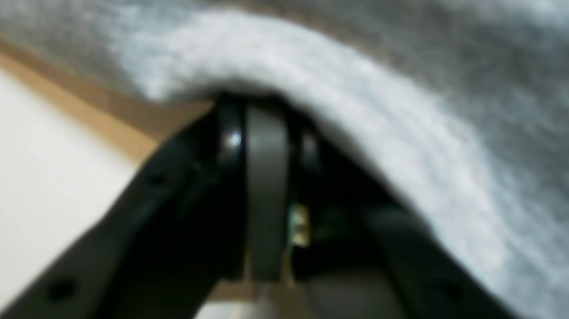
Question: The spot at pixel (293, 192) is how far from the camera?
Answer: 10 cm, roughly.

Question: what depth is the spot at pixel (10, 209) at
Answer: 14 cm from the camera.

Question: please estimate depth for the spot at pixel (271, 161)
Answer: Looks like 9 cm.

